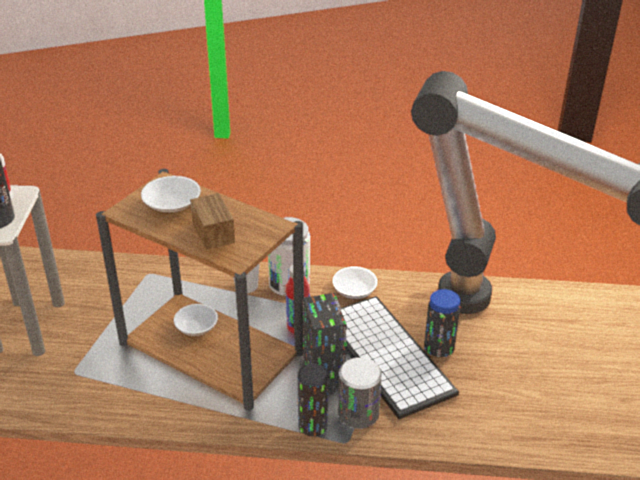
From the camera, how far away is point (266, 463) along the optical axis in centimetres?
254.9

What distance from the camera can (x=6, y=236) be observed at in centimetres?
155.9

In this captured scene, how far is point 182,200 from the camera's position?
1.588 metres

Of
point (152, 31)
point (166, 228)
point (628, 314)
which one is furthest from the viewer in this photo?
point (152, 31)

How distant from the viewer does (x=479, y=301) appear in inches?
71.01

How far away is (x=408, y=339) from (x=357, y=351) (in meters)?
0.106

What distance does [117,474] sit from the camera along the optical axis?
251.6 centimetres

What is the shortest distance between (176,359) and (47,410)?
0.249 m

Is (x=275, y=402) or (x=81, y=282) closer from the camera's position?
(x=275, y=402)

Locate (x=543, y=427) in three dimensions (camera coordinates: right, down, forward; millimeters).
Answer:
(398, 334, 1584)

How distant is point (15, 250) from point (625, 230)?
254.9 cm

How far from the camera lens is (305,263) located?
5.987ft

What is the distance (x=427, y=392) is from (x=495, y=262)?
1.733 metres

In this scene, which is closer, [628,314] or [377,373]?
[377,373]

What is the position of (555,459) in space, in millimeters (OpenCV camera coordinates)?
(404, 377, 1527)

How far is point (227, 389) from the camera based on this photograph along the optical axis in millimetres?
1636

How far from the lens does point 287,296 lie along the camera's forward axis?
1.725 metres
